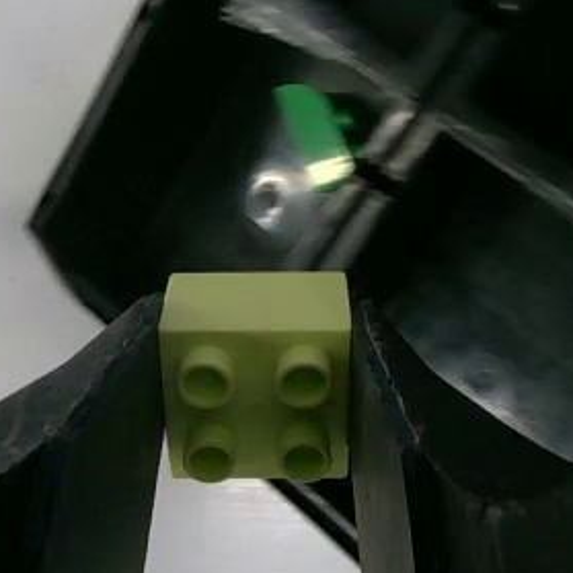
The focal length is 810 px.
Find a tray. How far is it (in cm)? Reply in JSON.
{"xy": [130, 171], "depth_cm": 35.9}
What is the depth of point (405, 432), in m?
0.086
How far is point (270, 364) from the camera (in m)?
0.132
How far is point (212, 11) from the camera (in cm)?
33.2
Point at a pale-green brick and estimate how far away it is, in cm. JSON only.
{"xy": [255, 378], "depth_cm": 13.3}
